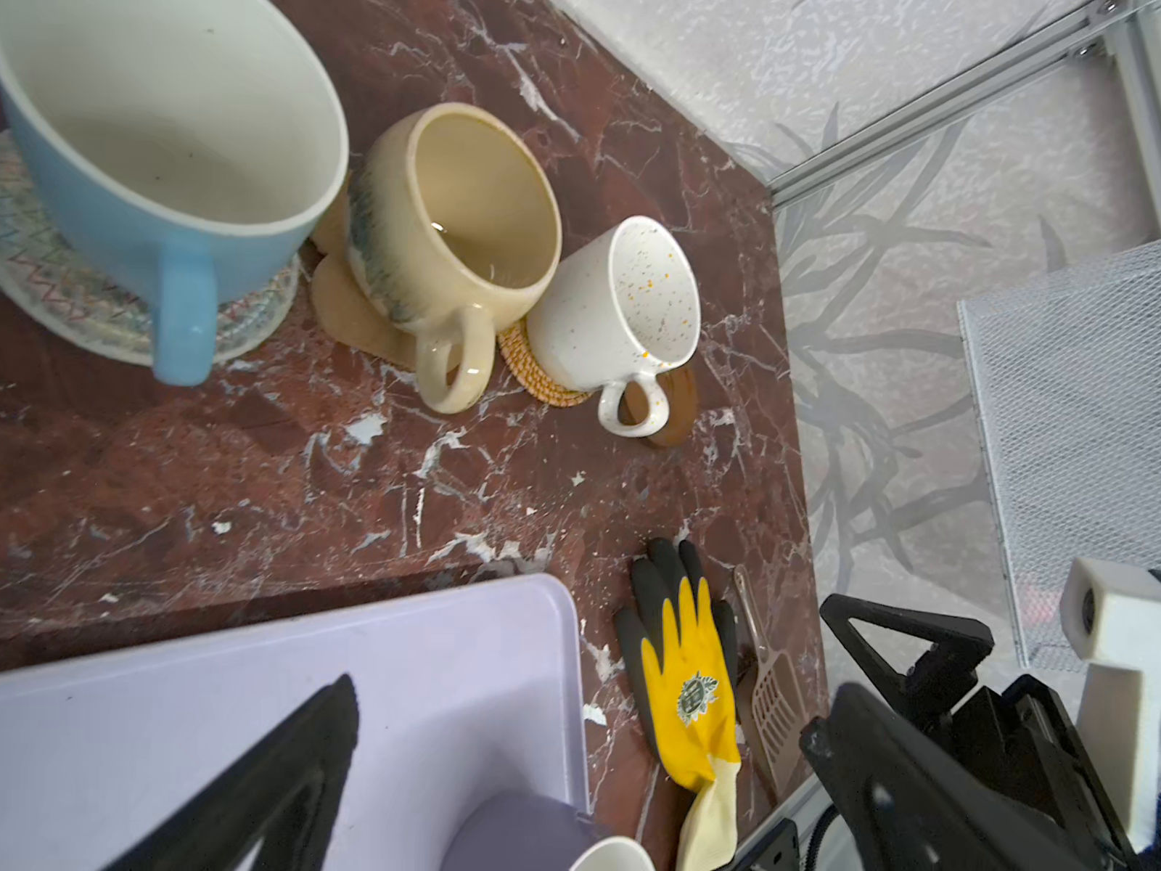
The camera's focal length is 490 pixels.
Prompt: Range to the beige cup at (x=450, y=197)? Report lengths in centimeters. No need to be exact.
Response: 28 cm

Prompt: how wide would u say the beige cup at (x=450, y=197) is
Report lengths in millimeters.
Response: 107 mm

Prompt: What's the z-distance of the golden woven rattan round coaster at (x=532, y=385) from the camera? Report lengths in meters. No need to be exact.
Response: 0.35 m

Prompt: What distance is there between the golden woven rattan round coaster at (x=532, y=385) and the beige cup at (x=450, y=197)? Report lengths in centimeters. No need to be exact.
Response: 12 cm

